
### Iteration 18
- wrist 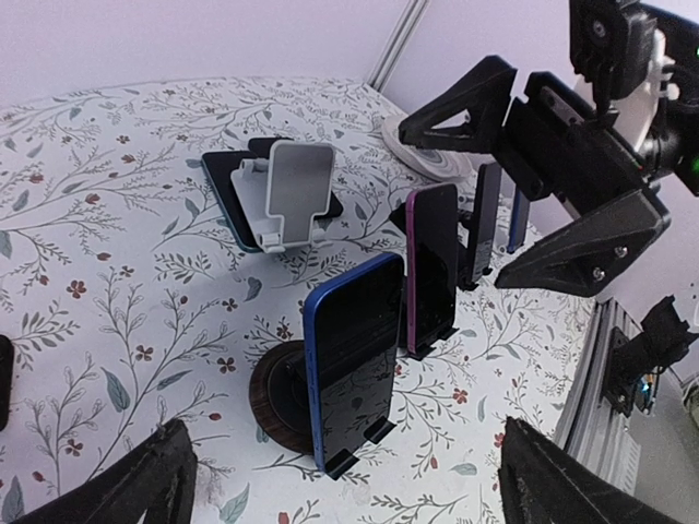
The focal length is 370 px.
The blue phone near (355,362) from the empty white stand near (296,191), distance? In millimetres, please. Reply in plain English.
The empty white stand near (296,191) lies at a distance from the blue phone near (355,362) of about 174 mm.
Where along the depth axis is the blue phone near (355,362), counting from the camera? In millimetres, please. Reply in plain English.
From where the picture was taken, the blue phone near (355,362) is about 201 mm away.
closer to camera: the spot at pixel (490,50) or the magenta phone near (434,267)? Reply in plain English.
In this photo, of the spot at pixel (490,50) and the magenta phone near (434,267), the one closer to the camera is the magenta phone near (434,267).
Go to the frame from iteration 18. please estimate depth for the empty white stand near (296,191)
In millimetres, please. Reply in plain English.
The empty white stand near (296,191) is at a depth of 322 mm.
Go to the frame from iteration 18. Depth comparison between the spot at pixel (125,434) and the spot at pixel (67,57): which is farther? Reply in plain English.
Between the spot at pixel (125,434) and the spot at pixel (67,57), the object deeper in the scene is the spot at pixel (67,57).

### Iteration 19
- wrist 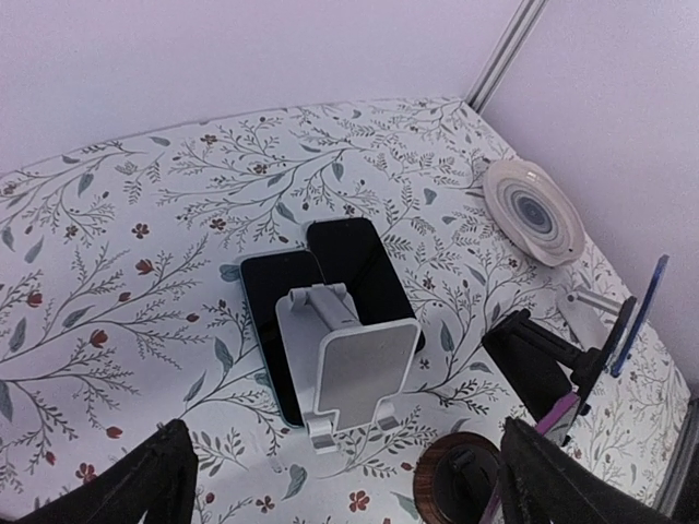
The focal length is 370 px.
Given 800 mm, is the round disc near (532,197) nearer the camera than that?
Yes
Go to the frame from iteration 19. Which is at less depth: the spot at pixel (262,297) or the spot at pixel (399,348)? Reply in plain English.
Between the spot at pixel (399,348) and the spot at pixel (262,297), the nearer to the camera turns out to be the spot at pixel (399,348).
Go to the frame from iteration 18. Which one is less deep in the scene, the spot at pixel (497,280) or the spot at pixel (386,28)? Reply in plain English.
Of the spot at pixel (386,28) and the spot at pixel (497,280), the one nearer the lens is the spot at pixel (497,280).
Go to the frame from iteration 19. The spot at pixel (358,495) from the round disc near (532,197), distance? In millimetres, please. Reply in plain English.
The distance from the spot at pixel (358,495) to the round disc near (532,197) is 473 mm.
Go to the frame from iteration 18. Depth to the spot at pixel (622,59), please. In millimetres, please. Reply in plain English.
The spot at pixel (622,59) is at a depth of 105 mm.
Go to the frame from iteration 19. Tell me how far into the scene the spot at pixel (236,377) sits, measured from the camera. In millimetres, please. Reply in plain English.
The distance from the camera to the spot at pixel (236,377) is 263 mm.
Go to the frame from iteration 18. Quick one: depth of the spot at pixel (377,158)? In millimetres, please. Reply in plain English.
The range from the camera to the spot at pixel (377,158) is 573 mm.
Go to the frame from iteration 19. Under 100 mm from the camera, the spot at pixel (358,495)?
No
